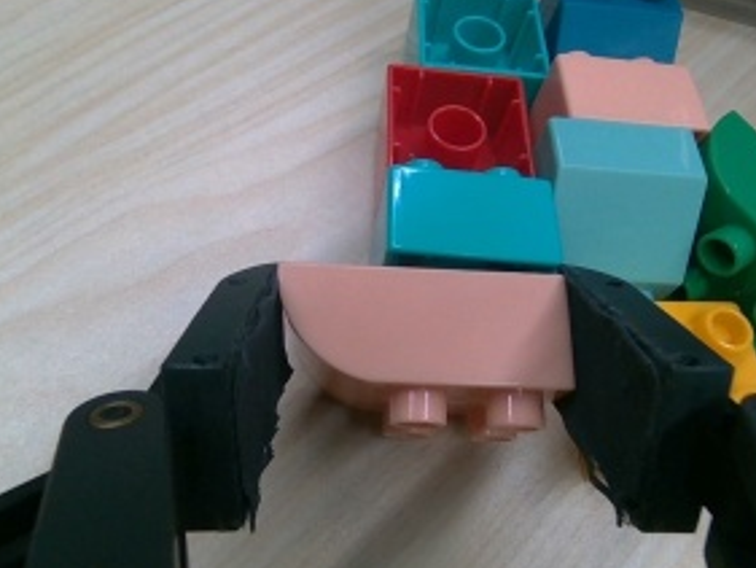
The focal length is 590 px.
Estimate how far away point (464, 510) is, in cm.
11.4
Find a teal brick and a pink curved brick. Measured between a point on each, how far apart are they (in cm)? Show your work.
Teal brick: pixel (469, 214), depth ≈ 9.5 cm
Pink curved brick: pixel (426, 329), depth ≈ 8.5 cm
Offset in the image plane ≈ 2.0 cm
Depth offset = 9.5 - 8.5 = 1.0 cm
Straight-line distance = √(offset in the image plane² + depth offset²) = √(2.0² + 1.0²) = 2.2 cm
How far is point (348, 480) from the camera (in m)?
0.114
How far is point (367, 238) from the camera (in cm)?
14.0
